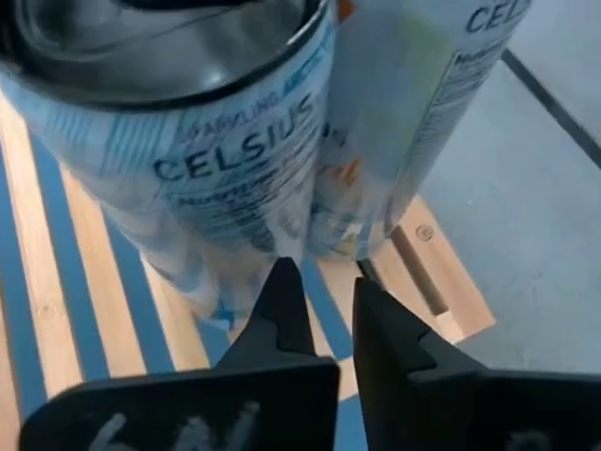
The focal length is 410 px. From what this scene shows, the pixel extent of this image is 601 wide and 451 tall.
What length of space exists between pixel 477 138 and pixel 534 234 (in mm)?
411

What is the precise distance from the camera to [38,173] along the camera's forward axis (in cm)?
22.2

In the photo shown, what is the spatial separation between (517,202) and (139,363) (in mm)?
1468

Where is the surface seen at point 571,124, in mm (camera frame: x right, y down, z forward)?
(1059, -394, 1555)

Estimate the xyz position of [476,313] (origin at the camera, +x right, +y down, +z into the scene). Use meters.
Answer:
(0.087, 0.044, 0.199)

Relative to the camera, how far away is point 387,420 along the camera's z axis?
0.249ft

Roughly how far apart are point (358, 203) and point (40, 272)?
0.156 m

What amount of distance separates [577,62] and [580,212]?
76.5 cm

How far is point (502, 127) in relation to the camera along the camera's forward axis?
153.3 centimetres

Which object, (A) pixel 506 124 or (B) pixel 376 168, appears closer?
(B) pixel 376 168

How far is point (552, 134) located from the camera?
5.016 feet

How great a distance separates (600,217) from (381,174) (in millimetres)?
1605

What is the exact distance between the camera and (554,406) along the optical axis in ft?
0.139

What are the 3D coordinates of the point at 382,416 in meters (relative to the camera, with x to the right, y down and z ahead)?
(0.016, 0.038, 0.080)

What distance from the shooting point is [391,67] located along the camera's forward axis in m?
0.090

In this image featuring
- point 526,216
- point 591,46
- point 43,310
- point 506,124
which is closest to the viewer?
point 43,310

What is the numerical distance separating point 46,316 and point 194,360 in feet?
0.236

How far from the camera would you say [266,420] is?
4.6 cm

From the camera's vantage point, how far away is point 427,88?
94 mm

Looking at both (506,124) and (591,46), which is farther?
(591,46)

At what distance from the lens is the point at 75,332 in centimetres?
18.7

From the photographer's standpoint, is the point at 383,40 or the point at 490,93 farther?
the point at 490,93

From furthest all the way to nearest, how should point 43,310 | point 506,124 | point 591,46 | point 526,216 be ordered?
point 591,46 > point 506,124 > point 526,216 > point 43,310
